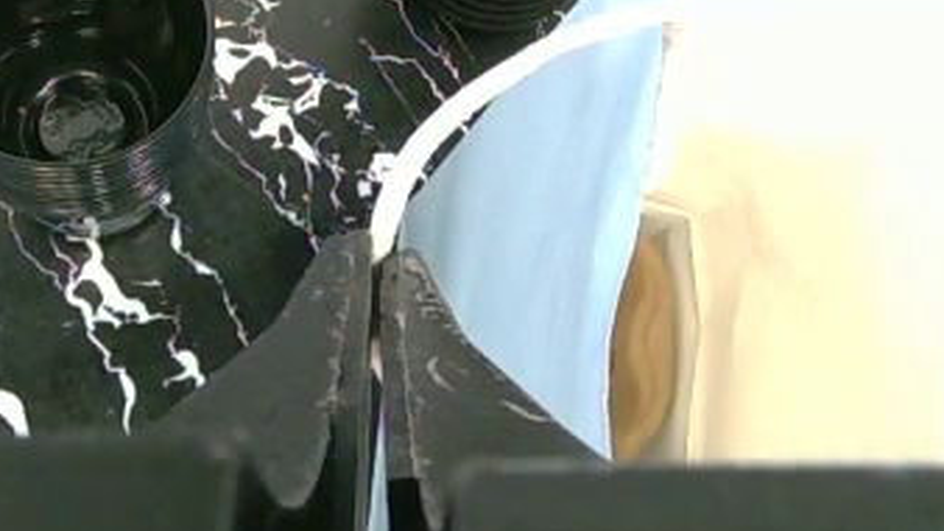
[INFO] the white bag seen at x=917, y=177 forward offset from the fingertips along the gripper's axis (meters): 0.087
[INFO] end effector lateral offset to the white bag (meters): right: 0.132
